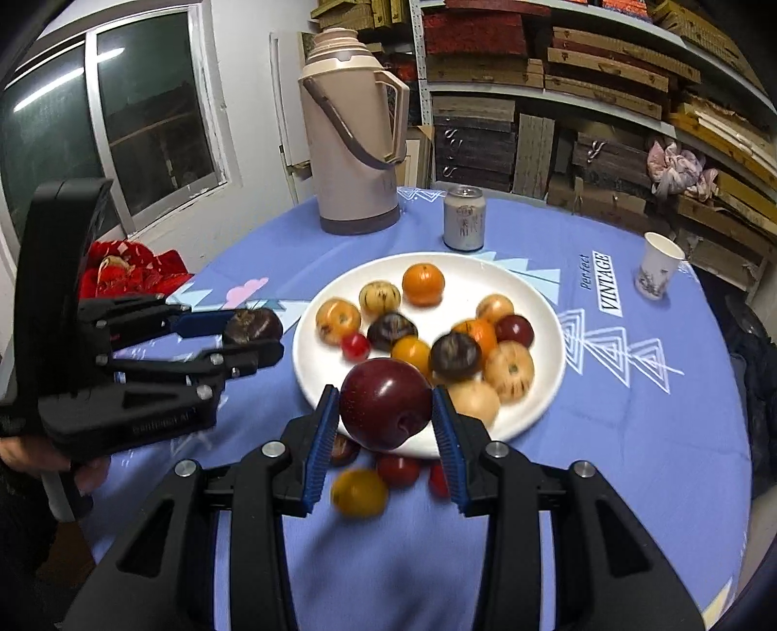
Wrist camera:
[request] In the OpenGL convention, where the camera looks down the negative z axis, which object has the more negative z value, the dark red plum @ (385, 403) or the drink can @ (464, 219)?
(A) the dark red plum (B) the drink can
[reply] B
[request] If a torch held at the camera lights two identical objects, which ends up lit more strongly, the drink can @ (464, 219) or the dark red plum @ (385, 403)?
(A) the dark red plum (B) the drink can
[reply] A
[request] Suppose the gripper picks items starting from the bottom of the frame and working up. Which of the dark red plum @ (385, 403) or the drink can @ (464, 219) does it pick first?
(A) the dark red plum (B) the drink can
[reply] A
